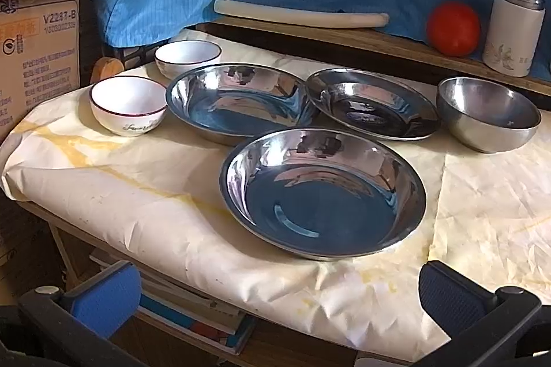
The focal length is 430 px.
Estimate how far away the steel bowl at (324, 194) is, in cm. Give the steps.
Physical size ≈ 16.2 cm
Edges: (222, 194), (425, 194)
Size in the image = 425 - 222 = 203 px
Distance = focal length × physical size / size in the image = 430 × 16.2 / 203 = 34.3 cm
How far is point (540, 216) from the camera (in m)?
0.327
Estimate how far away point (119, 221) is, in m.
0.302
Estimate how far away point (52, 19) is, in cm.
40.5
